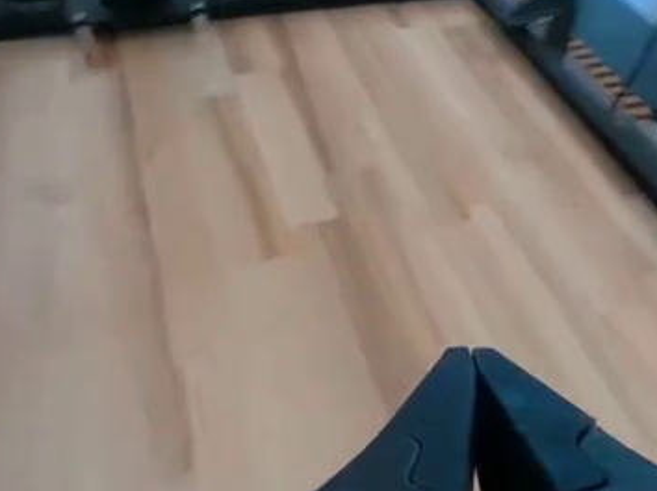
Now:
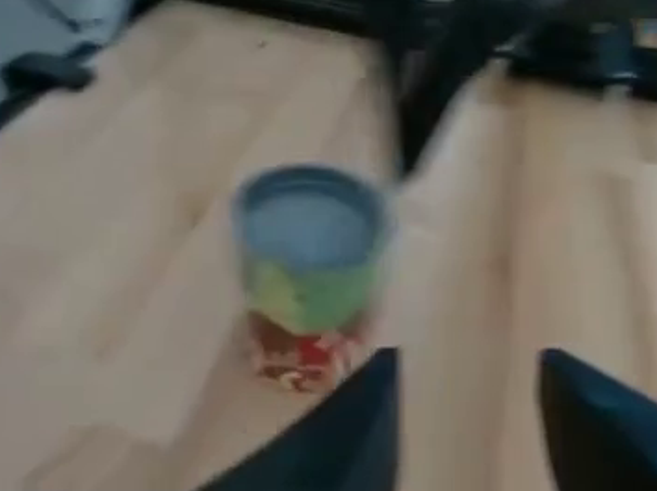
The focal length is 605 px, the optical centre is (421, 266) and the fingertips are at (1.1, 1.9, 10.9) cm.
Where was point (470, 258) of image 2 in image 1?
[111, 214]
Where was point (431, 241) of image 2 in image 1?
[75, 214]
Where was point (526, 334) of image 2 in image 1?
[171, 254]
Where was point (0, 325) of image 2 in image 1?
out of view
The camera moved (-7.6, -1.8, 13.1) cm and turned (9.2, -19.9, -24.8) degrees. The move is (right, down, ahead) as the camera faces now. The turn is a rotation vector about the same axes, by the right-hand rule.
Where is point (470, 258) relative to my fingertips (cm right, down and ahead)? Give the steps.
Match in image 1: (111, 214)
Lens distortion: small
Without the rotation = (111, 214) rotated by (-9.2, 19.9, 24.8) degrees = (365, 240)
Shift in x = 365 - 470 = -105 px
Pixels from centre = 365 - 421 = -56 px
Depth = (focal length * move right - pixels from centre * move ahead) / shift = (605 * (-7.6) - (-56) * 13.1) / (-105) = (-4598 - (-733.6)) / (-105) = -3864.4 / (-105) = 36.8 cm
Right of the camera = (x - centre x) * depth / focal length = (470 - 421) * 36.8 / 605 = 3.0 cm
Down from the camera = (y - centre y) * depth / focal length = (258 - 266) * 36.8 / 605 = -0.5 cm
Offset = (right, down, depth) - fingertips = (3.0, -0.5, 36.8) - (1.1, 1.9, 10.9) = (1.9, -2.4, 25.9) cm
Is that point where the fingertips would close? no
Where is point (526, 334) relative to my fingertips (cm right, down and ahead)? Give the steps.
Match in image 1: (171, 254)
Lens distortion: small
Without the rotation = (171, 254) rotated by (-9.2, 19.9, 24.8) degrees = (394, 294)
Shift in x = 394 - 526 = -132 px
Pixels from centre = 394 - 421 = -27 px
Depth = (focal length * move right - pixels from centre * move ahead) / shift = (605 * (-7.6) - (-27) * 13.1) / (-132) = (-4598 - (-353.7)) / (-132) = -4244.3 / (-132) = 32.2 cm
Right of the camera = (x - centre x) * depth / focal length = (526 - 421) * 32.2 / 605 = 5.6 cm
Down from the camera = (y - centre y) * depth / focal length = (334 - 266) * 32.2 / 605 = 3.6 cm
Offset = (right, down, depth) - fingertips = (5.6, 3.6, 32.2) - (1.1, 1.9, 10.9) = (4.5, 1.7, 21.3) cm
Is that point where the fingertips would close? no
